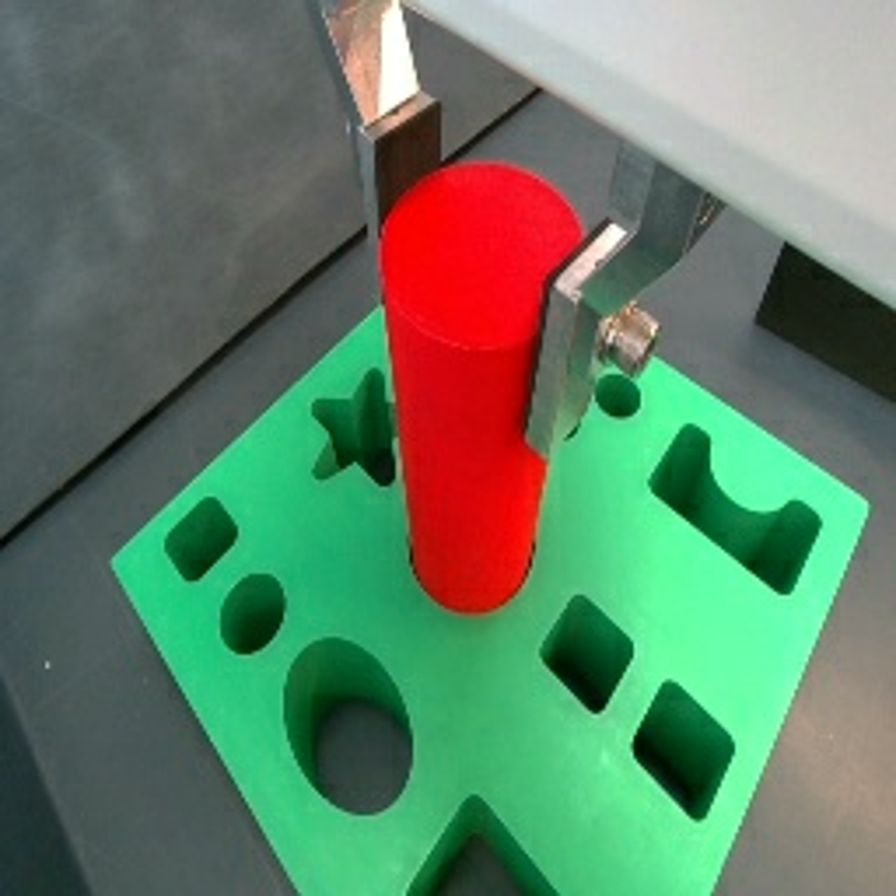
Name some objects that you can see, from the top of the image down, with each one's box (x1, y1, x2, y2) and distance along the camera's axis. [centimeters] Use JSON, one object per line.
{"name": "black block", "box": [756, 245, 896, 399], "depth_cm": 31.8}
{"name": "green shape sorter board", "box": [112, 312, 868, 896], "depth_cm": 19.1}

